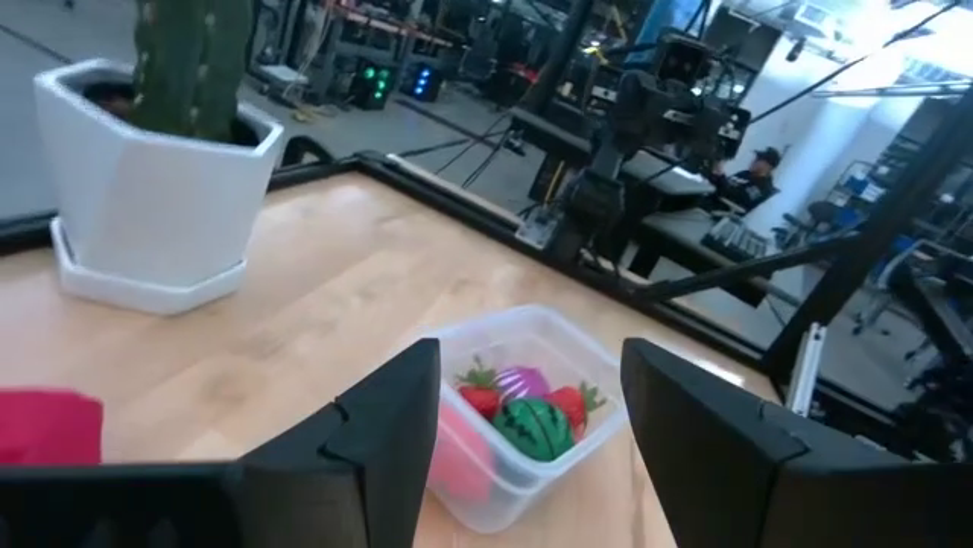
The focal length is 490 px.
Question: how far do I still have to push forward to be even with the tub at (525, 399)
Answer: It's 0.204 m.

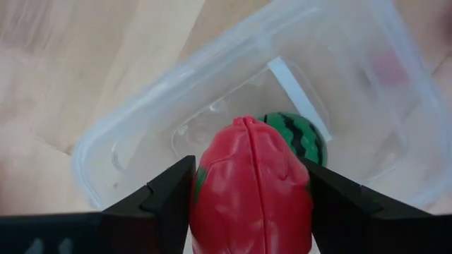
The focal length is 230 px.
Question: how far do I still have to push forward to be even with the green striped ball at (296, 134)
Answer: It's 0.040 m.

